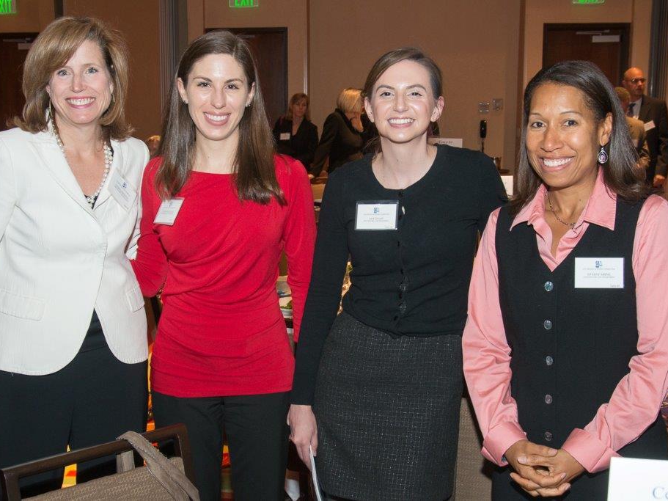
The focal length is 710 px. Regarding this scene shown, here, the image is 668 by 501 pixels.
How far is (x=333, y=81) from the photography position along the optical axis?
10564mm

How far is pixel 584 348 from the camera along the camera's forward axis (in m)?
1.52

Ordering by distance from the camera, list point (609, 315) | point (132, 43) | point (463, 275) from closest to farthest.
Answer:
point (609, 315), point (463, 275), point (132, 43)

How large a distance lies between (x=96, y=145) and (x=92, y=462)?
2.90 ft

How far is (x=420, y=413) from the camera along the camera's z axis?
1711 mm

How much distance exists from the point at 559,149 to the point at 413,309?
506mm

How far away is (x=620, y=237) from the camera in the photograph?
151 centimetres

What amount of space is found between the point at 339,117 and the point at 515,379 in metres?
7.05

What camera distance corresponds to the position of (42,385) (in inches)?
72.0

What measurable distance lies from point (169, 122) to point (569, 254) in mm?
1163

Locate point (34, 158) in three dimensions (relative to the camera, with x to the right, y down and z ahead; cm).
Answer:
(-78, -24, 183)

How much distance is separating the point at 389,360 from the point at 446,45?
9.38 metres

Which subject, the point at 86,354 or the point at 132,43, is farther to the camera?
the point at 132,43

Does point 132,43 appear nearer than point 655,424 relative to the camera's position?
No

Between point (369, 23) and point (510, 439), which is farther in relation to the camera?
point (369, 23)

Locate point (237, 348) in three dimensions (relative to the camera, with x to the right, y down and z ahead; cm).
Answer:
(-26, 26, 192)

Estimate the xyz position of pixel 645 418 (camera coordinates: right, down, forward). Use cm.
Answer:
(64, 34, 147)

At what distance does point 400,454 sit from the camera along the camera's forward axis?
1.72 m

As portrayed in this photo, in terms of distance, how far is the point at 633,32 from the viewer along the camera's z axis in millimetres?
9653

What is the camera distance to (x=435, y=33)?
10399 mm

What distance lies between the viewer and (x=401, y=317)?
1749mm

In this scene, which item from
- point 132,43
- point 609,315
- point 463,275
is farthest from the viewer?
point 132,43

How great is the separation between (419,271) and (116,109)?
3.27ft
